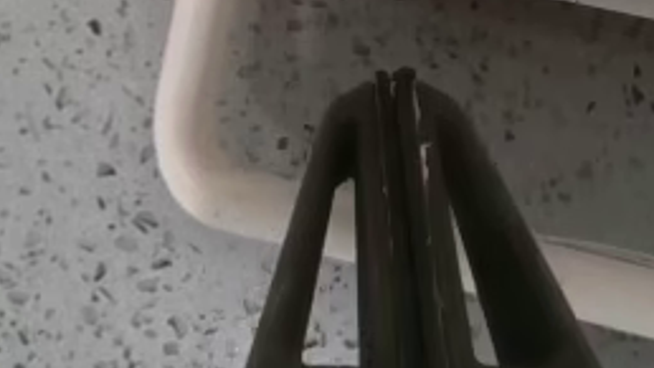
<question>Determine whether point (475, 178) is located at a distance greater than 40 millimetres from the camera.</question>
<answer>yes</answer>
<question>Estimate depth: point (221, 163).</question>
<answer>about 133 millimetres</answer>
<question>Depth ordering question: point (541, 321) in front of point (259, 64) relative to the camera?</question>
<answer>yes</answer>
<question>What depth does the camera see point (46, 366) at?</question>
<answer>about 186 millimetres</answer>
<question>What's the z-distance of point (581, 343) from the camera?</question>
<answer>about 77 millimetres</answer>
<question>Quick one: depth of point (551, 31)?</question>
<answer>about 164 millimetres</answer>
